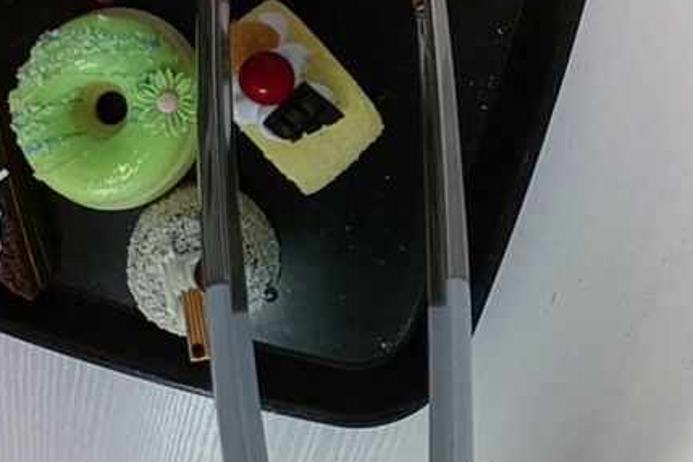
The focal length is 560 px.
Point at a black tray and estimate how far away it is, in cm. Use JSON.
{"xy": [388, 312], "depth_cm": 21.9}
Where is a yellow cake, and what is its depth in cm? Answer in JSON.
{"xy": [299, 110], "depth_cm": 14.4}
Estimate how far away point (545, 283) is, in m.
0.23
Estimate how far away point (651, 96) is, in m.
0.22
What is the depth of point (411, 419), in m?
0.23
